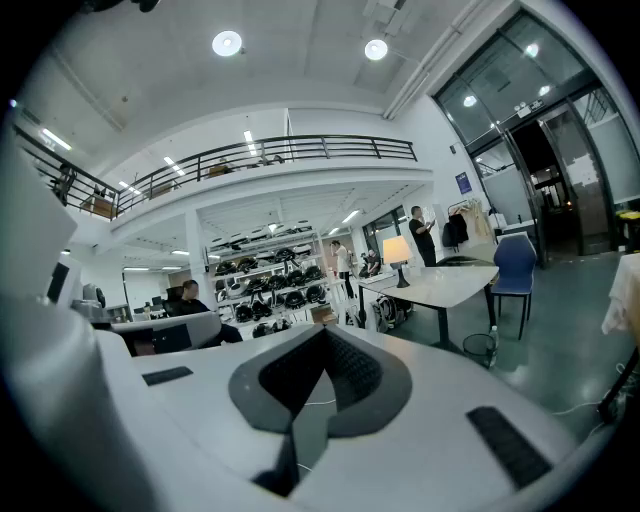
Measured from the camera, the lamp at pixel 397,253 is 0.96 m away.
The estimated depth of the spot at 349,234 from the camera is 7.11 m.
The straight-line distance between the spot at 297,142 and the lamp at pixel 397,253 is 3.12 m.
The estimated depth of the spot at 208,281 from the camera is 2.08 m.
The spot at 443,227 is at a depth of 3.14 m.
